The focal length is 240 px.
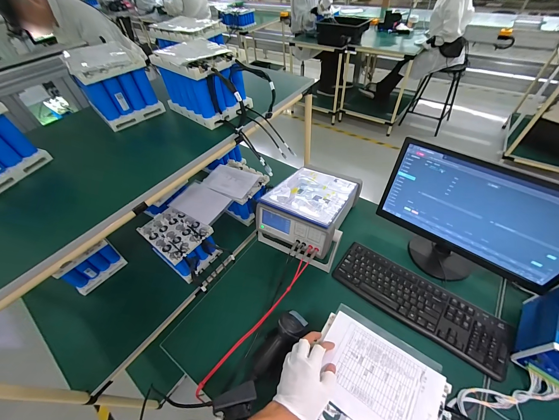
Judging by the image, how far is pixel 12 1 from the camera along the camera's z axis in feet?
3.368

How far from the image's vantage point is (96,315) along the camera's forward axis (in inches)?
38.11

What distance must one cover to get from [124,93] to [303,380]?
867 mm

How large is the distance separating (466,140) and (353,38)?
141.2cm

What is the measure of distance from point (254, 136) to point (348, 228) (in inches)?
62.57

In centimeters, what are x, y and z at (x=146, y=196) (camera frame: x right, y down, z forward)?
(-31.5, -3.2, 57.7)

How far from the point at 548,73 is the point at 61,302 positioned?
3298 millimetres

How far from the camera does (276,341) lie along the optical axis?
22.15 inches

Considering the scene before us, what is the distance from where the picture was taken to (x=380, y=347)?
0.479 m

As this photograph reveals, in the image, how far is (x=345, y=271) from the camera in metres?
0.746

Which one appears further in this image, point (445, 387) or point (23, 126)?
point (23, 126)

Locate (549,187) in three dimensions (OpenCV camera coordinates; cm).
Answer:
(55.3, -4.6, 49.8)

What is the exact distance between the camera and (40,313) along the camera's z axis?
0.762 m

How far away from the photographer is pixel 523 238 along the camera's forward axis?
1.873 ft

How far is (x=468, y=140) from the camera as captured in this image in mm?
2301

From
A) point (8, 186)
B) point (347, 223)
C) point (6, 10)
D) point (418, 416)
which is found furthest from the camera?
point (6, 10)

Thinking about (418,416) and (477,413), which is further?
(477,413)

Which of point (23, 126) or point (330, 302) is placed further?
point (23, 126)

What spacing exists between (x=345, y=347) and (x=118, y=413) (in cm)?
130.7

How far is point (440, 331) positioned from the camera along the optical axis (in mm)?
621

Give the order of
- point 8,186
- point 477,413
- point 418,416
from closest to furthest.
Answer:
1. point 418,416
2. point 477,413
3. point 8,186

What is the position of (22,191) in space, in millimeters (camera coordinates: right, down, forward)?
(-673, -49, 637)

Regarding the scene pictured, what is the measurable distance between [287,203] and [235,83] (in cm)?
38.2
